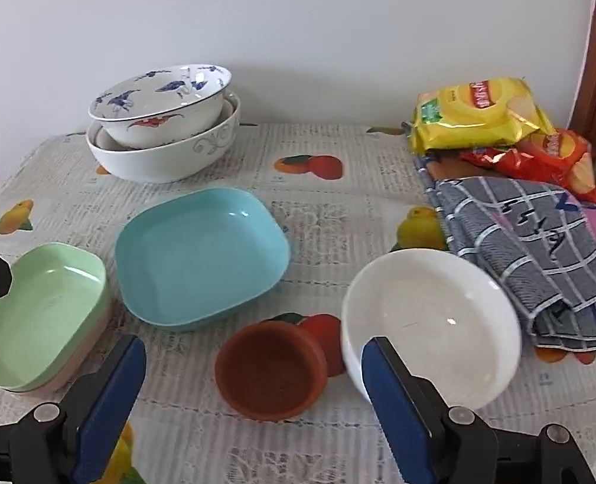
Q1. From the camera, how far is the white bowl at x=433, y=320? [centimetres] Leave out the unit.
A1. 25.2

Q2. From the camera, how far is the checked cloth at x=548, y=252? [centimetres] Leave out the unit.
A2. 29.6

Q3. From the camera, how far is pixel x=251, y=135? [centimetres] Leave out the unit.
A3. 49.6

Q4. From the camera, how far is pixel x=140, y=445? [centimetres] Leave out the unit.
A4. 20.2

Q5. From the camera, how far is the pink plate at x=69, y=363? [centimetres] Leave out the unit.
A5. 21.4

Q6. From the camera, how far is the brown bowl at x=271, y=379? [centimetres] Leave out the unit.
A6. 23.4

